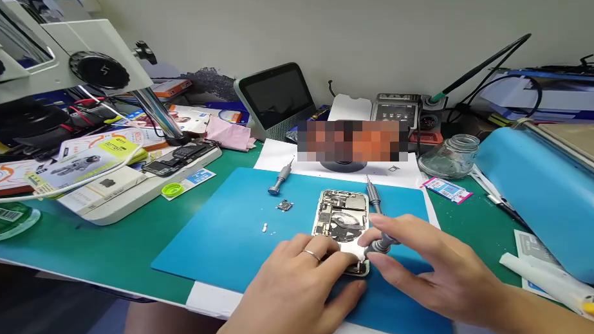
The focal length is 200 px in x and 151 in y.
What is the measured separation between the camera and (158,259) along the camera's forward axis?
0.247m

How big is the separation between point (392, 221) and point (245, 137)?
348 mm

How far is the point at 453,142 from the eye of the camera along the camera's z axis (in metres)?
0.308

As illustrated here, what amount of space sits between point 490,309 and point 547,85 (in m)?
0.514

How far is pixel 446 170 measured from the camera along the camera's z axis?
349mm

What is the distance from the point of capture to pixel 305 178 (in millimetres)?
351

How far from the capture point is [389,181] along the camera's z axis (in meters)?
0.336

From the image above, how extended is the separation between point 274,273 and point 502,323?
0.177 m

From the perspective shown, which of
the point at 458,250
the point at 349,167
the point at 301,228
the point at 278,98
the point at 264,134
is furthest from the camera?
the point at 278,98

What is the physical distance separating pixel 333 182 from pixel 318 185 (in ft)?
0.086

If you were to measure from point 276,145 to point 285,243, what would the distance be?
0.258m

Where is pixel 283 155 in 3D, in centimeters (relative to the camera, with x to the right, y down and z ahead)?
(-2.6, -2.9, 39.2)

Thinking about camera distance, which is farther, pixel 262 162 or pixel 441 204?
pixel 262 162

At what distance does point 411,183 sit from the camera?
0.326 metres

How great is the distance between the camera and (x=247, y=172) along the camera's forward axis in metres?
0.365

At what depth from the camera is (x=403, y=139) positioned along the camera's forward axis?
1.244ft

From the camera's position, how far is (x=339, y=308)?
0.174 m

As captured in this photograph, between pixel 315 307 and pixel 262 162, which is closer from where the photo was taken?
pixel 315 307

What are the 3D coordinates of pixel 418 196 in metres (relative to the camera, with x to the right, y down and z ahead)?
(0.187, 0.060, 0.307)

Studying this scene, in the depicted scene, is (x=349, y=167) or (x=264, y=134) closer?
(x=349, y=167)

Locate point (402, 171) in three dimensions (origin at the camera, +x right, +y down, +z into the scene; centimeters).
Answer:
(18.8, 1.1, 35.7)

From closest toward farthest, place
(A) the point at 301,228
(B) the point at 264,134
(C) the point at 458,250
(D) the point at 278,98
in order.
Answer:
(C) the point at 458,250 < (A) the point at 301,228 < (B) the point at 264,134 < (D) the point at 278,98

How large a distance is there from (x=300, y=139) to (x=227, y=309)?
330mm
